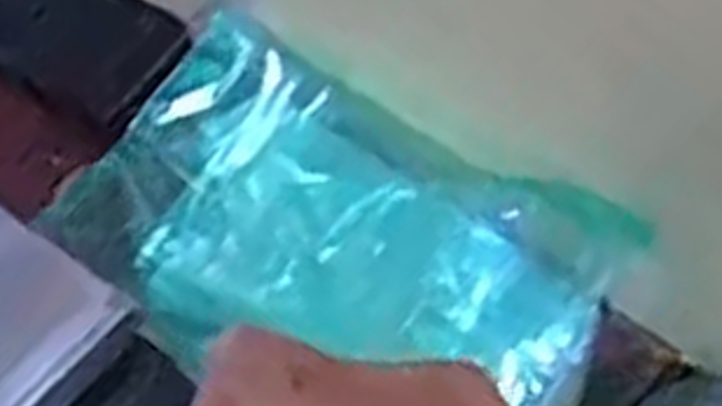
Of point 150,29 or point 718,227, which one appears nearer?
point 718,227

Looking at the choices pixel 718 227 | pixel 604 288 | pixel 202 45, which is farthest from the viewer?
pixel 202 45

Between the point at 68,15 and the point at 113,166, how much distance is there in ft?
0.327

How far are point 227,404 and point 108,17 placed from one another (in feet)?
1.624

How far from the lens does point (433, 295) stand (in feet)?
2.348

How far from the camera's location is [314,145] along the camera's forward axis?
2.528 ft

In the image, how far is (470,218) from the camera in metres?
0.752

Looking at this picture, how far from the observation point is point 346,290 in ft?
2.368

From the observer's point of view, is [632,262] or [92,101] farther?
[92,101]

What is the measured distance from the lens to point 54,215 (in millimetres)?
795

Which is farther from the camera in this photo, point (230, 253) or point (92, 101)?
point (92, 101)

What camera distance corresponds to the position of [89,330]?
0.613m

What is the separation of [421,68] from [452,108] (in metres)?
0.022

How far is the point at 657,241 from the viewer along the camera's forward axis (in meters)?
0.691

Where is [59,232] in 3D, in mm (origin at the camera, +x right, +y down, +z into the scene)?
(-140, 14, 788)

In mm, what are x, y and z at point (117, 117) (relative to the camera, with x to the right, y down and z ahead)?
(-120, -42, 835)

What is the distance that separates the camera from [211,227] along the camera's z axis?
2.487 ft

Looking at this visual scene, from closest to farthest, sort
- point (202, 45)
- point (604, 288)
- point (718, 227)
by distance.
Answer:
point (718, 227) → point (604, 288) → point (202, 45)

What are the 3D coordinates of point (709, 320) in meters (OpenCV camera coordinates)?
(0.146, 0.050, 0.707)

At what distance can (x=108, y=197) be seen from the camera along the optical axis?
0.789 meters

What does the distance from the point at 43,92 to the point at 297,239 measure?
180 millimetres

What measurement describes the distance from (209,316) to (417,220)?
0.100 m

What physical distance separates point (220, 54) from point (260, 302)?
140mm
